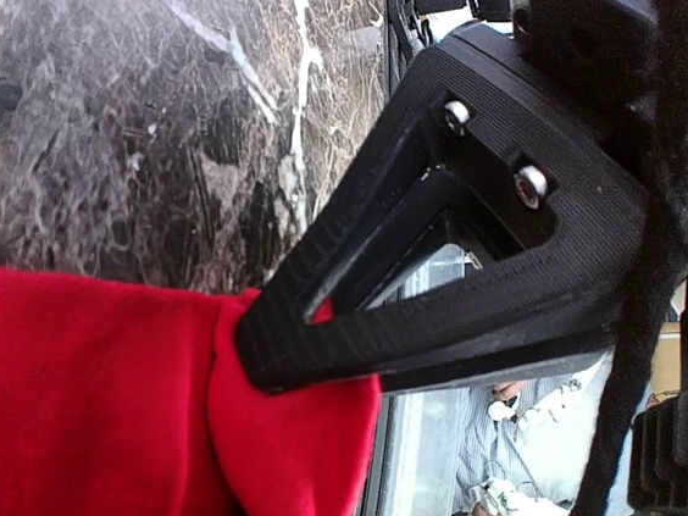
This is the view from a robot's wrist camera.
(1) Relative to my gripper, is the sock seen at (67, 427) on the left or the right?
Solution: left
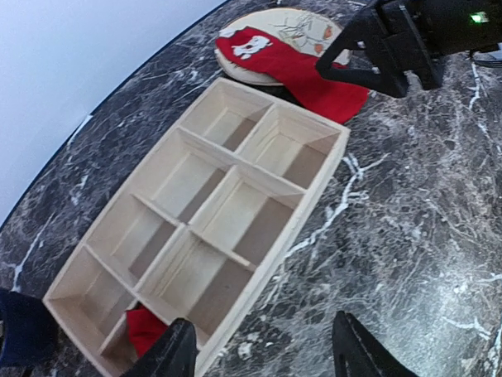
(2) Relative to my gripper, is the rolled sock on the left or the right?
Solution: left
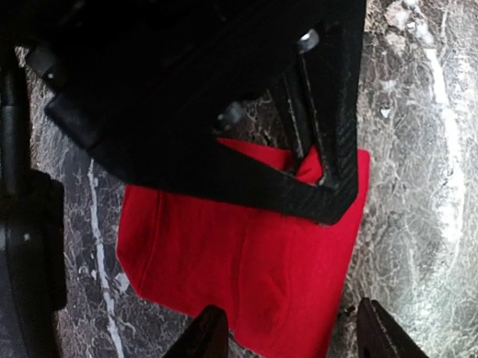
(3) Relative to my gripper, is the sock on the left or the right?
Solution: left
